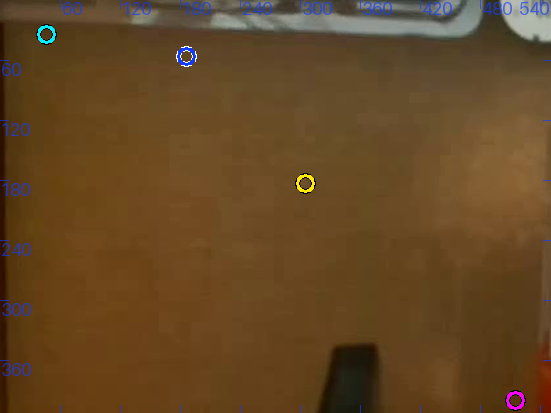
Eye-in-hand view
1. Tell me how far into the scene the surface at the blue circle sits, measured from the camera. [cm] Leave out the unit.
26
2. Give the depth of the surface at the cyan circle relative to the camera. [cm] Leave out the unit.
27
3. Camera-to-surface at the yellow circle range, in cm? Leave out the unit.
26
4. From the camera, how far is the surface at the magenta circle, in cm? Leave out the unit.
25
